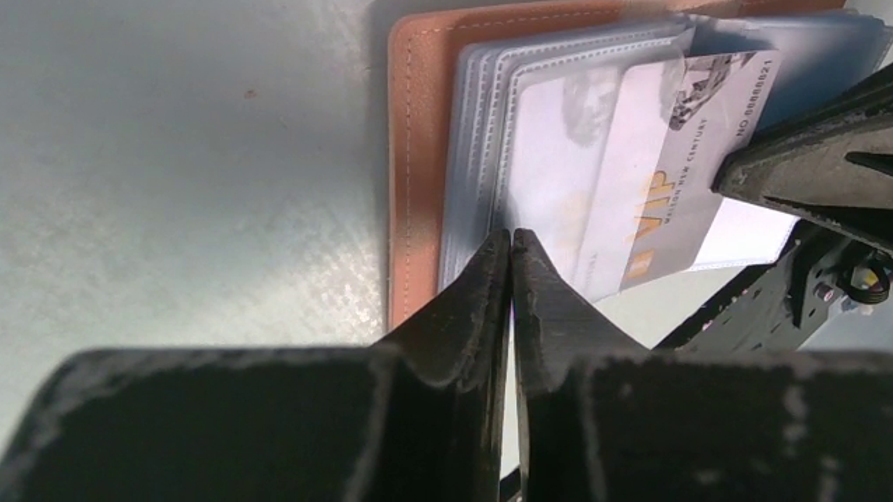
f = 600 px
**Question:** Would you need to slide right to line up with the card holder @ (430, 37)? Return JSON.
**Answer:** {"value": false}

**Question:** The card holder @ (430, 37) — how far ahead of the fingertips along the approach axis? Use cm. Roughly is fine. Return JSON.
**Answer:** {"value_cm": 2}

